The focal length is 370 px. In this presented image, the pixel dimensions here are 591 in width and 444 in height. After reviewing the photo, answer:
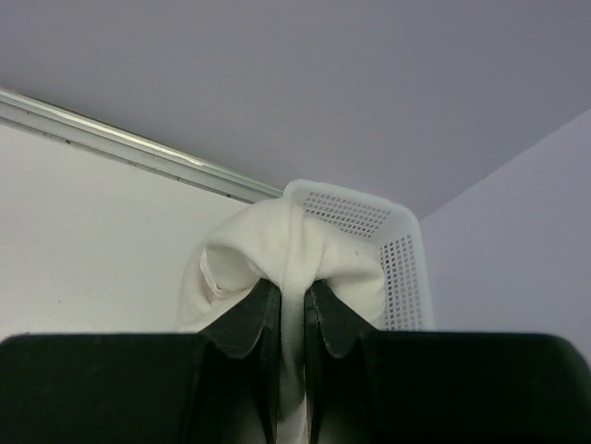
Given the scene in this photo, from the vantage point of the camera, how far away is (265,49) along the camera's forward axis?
0.460 m

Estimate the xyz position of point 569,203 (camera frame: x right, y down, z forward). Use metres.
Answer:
(0.356, -0.021, 0.461)

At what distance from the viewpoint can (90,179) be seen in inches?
22.85

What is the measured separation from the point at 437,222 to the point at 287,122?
1.146 feet

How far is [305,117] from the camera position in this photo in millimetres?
554

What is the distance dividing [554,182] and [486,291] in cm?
17.9

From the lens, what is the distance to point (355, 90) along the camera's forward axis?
0.497 metres

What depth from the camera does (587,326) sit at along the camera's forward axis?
15.78 inches

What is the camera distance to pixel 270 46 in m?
0.455

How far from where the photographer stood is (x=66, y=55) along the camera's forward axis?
504mm

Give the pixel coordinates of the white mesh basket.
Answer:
[397,250]

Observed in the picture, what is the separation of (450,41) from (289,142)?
278mm

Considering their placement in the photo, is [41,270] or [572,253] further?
[41,270]

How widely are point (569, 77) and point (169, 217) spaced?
1.935 ft

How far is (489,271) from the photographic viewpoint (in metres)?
0.547

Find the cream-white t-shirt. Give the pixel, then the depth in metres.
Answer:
(286, 250), 0.122 metres

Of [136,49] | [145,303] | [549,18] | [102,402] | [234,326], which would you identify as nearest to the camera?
[102,402]

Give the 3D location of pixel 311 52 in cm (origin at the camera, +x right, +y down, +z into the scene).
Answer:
(2.4, -21.1, 45.4)

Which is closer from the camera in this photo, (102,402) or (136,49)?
(102,402)
